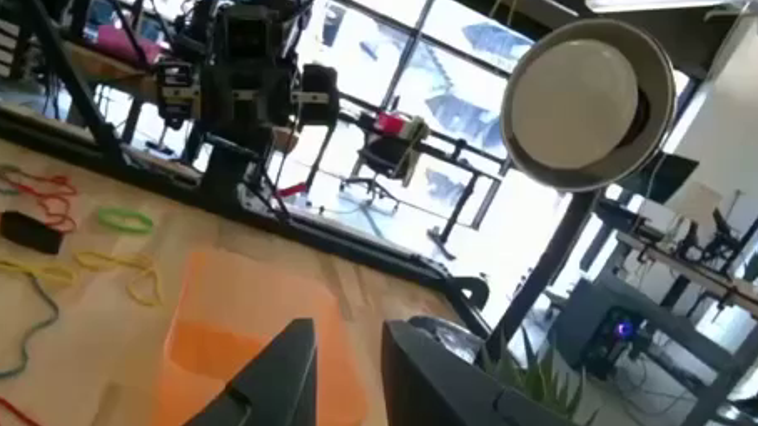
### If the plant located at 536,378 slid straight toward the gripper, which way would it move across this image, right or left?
Left

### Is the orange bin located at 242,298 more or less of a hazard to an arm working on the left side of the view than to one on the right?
More

